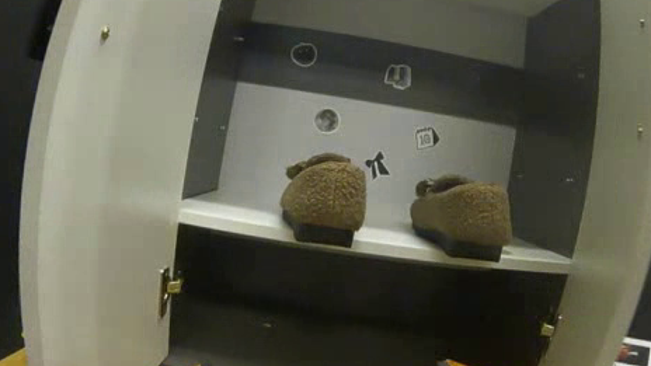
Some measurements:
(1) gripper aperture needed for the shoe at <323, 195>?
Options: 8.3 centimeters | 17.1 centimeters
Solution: 8.3 centimeters
